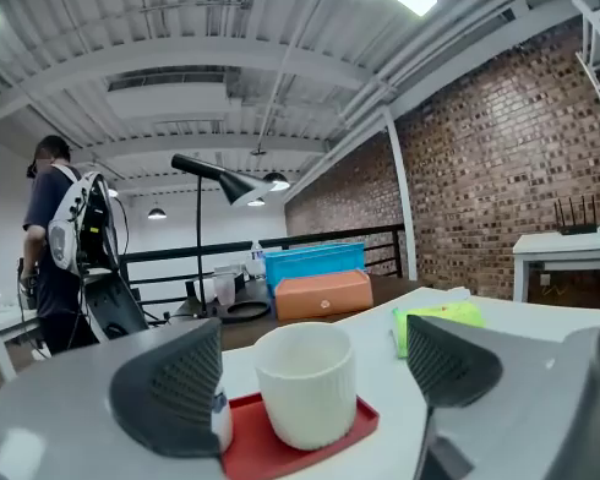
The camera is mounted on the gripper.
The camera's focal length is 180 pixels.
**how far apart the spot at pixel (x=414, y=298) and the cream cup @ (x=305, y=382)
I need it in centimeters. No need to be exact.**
The cream cup @ (x=305, y=382) lies at a distance from the spot at pixel (x=414, y=298) of about 44 centimeters.

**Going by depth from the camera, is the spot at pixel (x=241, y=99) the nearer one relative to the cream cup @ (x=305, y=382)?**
No.

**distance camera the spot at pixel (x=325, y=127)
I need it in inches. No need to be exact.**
The estimated depth of the spot at pixel (x=325, y=127) from the camera is 125 inches.

